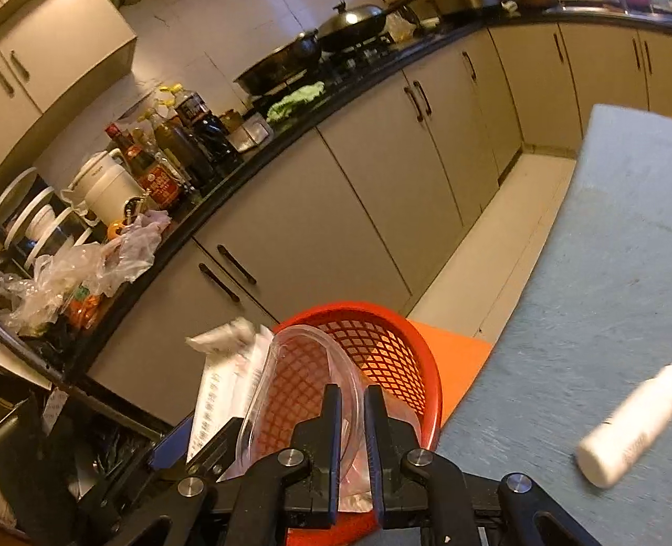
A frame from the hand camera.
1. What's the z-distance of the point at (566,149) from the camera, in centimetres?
About 125.5 centimetres from the camera.
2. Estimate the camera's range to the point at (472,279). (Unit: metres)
Close to 1.126 metres.
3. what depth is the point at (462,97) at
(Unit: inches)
40.8 inches, roughly.
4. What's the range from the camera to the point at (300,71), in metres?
It's about 0.869 metres away.
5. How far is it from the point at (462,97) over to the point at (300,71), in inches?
Estimated: 24.1 inches.
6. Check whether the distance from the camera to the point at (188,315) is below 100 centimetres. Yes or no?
yes
